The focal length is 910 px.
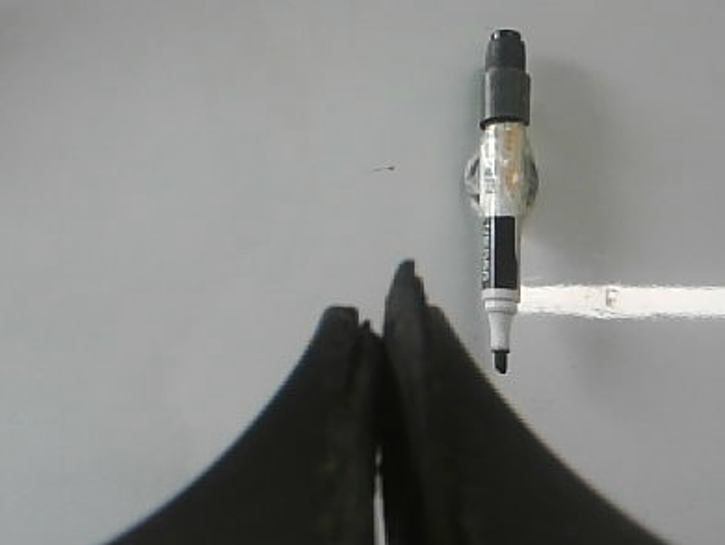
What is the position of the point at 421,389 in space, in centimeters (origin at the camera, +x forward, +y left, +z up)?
(9.8, -0.6, -1.2)

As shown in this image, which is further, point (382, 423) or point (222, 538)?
point (382, 423)

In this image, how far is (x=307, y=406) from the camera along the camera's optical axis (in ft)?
0.319

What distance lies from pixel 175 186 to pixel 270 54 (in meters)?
0.070

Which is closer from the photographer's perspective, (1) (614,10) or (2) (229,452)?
(2) (229,452)

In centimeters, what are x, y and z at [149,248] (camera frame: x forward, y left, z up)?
(38.6, 8.9, 1.0)

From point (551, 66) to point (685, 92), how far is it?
57 millimetres

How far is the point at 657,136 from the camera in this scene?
376 millimetres

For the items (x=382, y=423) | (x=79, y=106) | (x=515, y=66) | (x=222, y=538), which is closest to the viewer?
(x=222, y=538)

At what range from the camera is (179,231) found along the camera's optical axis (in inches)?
15.19

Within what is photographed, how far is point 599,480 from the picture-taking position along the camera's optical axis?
0.366 metres

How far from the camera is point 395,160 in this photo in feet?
1.255

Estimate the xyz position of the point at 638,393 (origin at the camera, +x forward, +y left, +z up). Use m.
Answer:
(0.368, -0.109, -0.047)

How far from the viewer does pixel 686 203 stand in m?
0.372

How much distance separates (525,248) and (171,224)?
5.83 inches

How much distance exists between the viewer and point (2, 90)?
0.395 meters

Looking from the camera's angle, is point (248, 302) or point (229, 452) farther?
point (248, 302)

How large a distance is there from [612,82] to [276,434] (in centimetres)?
32.5

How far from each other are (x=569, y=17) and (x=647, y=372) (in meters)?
0.152

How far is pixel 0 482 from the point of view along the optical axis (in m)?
0.383

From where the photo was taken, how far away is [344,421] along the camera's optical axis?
0.094 metres

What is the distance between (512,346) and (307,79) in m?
0.142

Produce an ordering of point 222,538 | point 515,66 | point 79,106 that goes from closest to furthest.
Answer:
1. point 222,538
2. point 515,66
3. point 79,106
